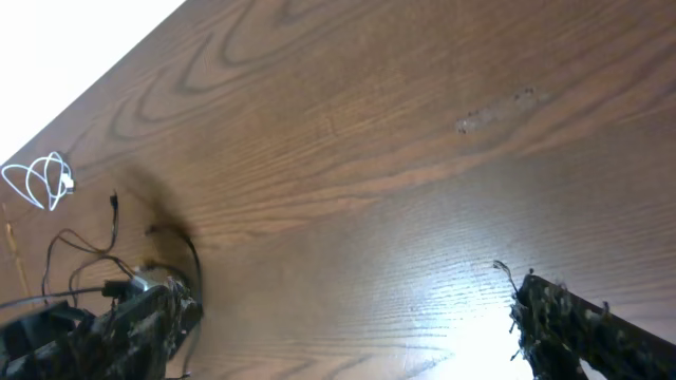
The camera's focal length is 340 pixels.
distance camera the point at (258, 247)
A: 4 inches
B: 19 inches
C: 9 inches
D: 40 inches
B: 19 inches
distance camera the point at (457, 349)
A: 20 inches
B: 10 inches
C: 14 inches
C: 14 inches
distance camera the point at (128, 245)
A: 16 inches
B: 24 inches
B: 24 inches
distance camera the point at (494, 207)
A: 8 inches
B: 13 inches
B: 13 inches
